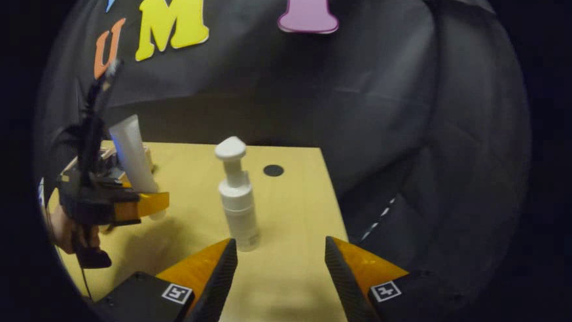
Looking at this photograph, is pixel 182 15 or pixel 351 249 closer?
pixel 351 249

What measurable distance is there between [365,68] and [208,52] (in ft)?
1.54

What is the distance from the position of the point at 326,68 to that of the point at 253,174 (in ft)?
1.31

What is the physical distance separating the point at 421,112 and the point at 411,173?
0.27 meters

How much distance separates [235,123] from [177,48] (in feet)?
1.14

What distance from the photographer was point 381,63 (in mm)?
548

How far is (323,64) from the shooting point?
560mm

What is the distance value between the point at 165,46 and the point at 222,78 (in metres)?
0.25

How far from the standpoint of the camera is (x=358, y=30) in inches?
19.44

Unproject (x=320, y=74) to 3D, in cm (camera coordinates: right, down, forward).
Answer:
(10.2, -28.5, 57.8)

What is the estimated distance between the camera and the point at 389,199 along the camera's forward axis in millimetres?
836

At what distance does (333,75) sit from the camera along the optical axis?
0.58 meters

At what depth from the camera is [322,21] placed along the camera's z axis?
0.48 meters

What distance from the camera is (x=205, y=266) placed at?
98mm

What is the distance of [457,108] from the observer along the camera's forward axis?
0.49 m

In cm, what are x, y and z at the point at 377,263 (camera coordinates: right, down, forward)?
(5.1, 6.3, 9.8)

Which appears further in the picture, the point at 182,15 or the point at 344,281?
the point at 182,15

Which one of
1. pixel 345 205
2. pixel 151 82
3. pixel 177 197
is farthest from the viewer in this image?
pixel 345 205

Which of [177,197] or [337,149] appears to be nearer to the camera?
[177,197]

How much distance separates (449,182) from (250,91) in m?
0.72

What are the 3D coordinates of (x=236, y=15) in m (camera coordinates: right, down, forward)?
(-0.135, -0.474, 0.471)

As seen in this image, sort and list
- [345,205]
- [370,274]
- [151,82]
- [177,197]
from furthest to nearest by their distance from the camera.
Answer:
[345,205]
[151,82]
[177,197]
[370,274]

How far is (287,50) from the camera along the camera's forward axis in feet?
1.76
